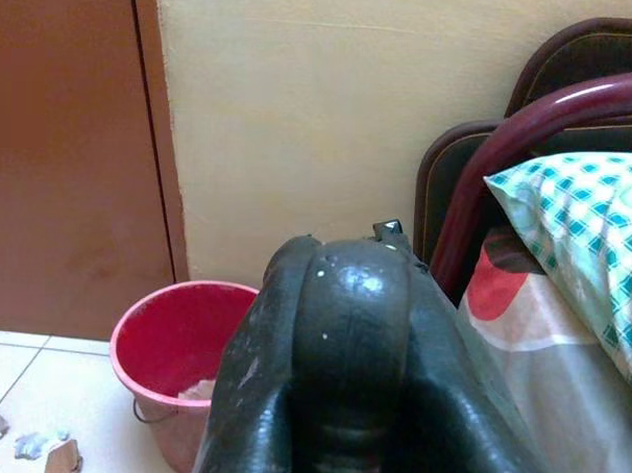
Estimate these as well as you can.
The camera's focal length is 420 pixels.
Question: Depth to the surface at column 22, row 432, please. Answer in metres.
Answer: about 0.804 m

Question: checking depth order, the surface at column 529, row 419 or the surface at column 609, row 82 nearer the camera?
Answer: the surface at column 529, row 419

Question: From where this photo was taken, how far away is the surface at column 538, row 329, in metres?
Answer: about 0.427 m

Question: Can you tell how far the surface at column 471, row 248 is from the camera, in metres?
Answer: about 0.594 m

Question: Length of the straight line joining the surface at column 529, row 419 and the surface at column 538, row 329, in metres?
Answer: about 0.086 m

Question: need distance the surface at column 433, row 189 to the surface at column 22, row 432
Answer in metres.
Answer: about 0.873 m

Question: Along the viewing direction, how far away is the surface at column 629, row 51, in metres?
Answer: about 0.548 m

